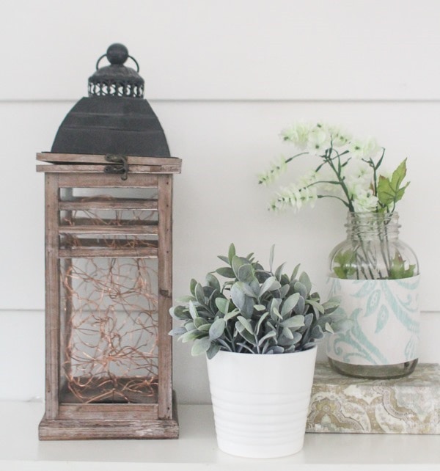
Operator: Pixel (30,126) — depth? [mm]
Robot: 1096mm
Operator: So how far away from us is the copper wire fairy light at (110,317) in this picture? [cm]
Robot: 105.3cm
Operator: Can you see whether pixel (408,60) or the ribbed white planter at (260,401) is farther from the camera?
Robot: Pixel (408,60)
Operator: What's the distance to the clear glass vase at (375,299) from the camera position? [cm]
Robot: 99.1cm
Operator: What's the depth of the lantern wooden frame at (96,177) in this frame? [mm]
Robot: 950mm
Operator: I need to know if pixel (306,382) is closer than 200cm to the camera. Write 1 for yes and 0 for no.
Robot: 1
